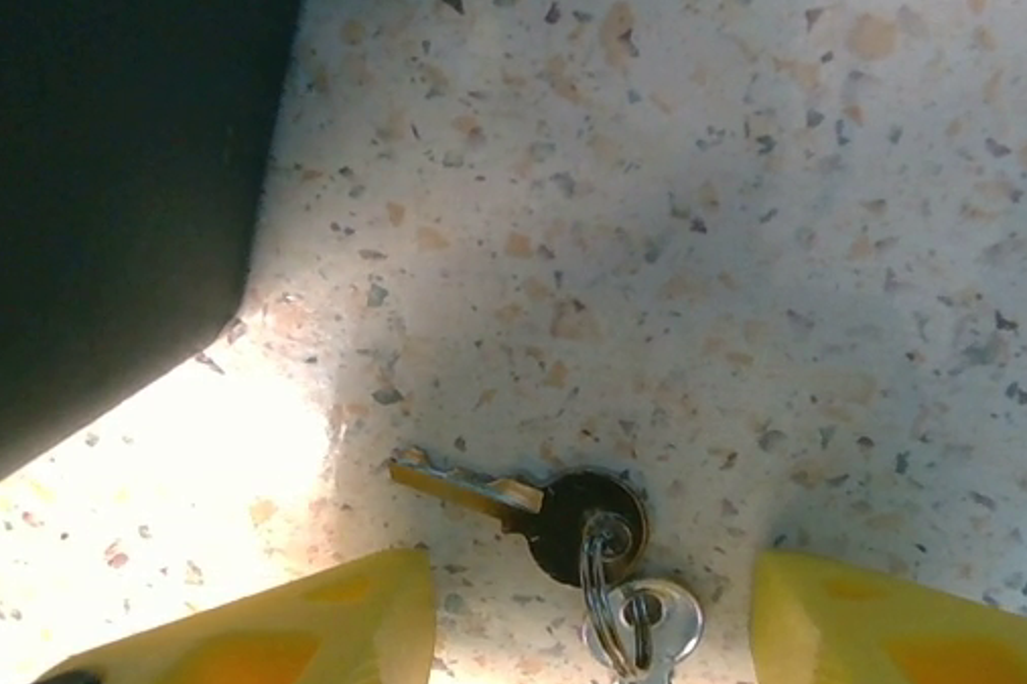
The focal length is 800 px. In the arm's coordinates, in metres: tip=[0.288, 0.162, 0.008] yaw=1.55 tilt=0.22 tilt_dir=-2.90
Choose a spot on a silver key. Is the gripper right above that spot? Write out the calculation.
Silver key: at (648, 638)
Going straight down, the gripper lands at: (591, 587)
Error right in the image ≈ 0.007 m
Error up in the image ≈ -0.006 m
Image right, in the arm's axes = (cos(yaw), sin(yaw)) = (cos(1.55), sin(1.55)) = (0.021, 1.000)
Image up, in the arm's axes = (-sin(yaw), cos(yaw)) = (-1.000, 0.021)
Move = error right × image right + error up × image up = 0.007 × (0.021, 1.000) + (-0.006) × (-1.000, 0.021) = (0.006, 0.007) m
Goal = tip + move = (0.288, 0.162) + (0.006, 0.007) = (0.294, 0.169) m
Length of the move = √(0.006² + 0.007²) = 0.009 m
Lined up (within 0.02 m)? 0.009 < 0.02, so yes
